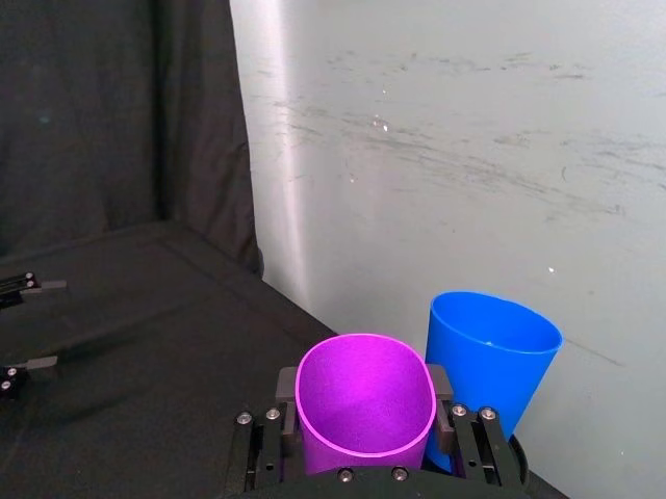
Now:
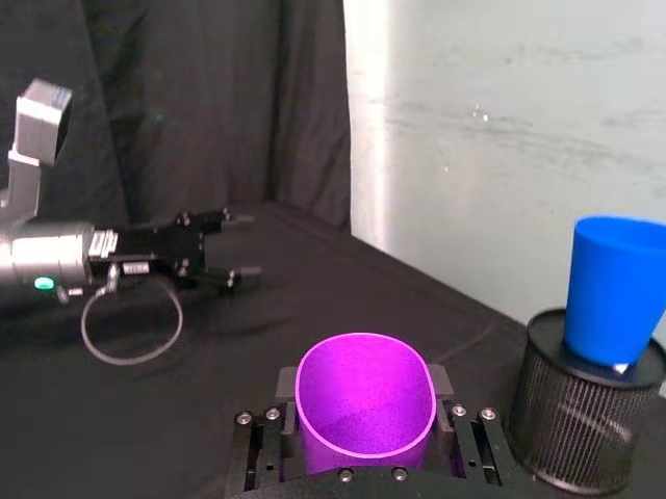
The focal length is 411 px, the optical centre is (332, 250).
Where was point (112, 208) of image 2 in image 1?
out of view
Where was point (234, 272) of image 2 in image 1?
[16, 370]
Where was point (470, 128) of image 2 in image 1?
[372, 138]
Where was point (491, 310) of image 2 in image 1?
hidden
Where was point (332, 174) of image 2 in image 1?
[231, 187]
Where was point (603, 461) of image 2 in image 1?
out of view
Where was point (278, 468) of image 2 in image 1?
on the gripper
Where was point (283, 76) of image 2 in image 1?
[165, 80]
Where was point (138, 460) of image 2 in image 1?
out of view
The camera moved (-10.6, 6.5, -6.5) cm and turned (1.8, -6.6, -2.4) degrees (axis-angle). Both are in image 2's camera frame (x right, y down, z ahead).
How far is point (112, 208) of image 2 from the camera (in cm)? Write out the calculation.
Match in image 1: out of view, so can't triangulate
Depth by eye ≈ 74.6 cm
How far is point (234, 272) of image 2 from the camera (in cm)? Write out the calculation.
Match in image 1: (16, 370)
Lens distortion: small
With the camera's turn undone = (16, 370) rotated by (-1.8, 6.6, 2.4) degrees = (79, 363)
Shift in x = 79 − 234 = -155 px
Pixels from centre = 79 − 332 = -253 px
Depth = (focal length × move right − pixels from centre × move ahead) / shift = (411 × (-10.6) − (-253) × (-6.5)) / (-155) = (-4356.6 − 1644.5) / (-155) = -6001.1 / (-155) = 38.7 cm
